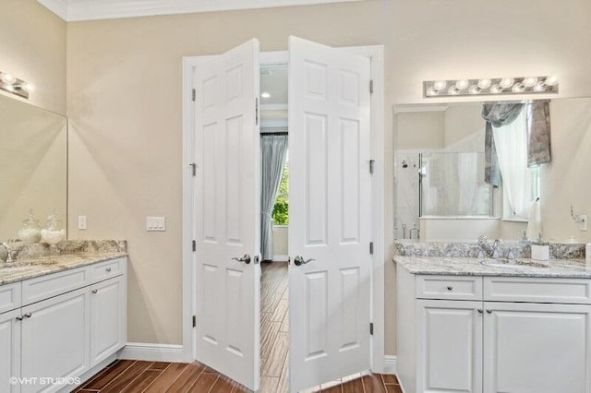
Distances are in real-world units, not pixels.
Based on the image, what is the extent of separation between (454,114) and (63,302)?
3100mm

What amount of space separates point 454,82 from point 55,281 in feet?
10.4

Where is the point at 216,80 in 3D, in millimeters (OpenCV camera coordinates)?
(-608, -893, 2547)

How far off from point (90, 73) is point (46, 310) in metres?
1.99

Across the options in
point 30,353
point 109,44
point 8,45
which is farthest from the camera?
point 109,44

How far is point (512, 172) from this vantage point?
252cm

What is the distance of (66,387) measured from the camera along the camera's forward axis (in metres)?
2.23

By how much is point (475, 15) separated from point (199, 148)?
238cm

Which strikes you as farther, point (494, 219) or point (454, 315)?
point (494, 219)

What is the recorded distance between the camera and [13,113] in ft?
8.02

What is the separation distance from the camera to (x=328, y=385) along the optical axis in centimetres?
240

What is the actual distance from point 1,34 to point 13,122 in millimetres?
626

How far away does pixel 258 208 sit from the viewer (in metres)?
2.26

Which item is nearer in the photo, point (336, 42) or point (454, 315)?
point (454, 315)

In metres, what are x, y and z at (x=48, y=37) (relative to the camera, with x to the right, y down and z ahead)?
(-2.06, -1.33, 2.76)

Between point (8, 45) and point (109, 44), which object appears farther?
point (109, 44)

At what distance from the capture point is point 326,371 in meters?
2.35

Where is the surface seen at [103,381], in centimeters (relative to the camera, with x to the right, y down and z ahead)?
(-142, 137, 245)

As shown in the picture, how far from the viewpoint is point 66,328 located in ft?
7.23

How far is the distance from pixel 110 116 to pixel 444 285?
9.62ft

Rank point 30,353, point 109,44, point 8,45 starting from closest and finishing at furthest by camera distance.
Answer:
1. point 30,353
2. point 8,45
3. point 109,44

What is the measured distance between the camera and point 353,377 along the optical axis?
2.50 meters

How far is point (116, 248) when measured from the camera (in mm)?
2826
